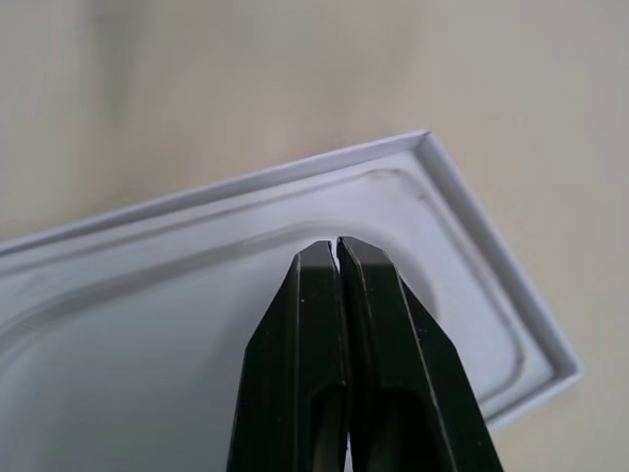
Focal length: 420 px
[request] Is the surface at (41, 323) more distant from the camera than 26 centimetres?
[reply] No
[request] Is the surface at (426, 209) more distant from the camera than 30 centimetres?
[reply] No
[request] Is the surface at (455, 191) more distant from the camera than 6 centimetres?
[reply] Yes
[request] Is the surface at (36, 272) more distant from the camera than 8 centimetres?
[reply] Yes
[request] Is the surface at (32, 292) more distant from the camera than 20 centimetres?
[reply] No
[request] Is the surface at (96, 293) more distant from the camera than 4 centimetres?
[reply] Yes
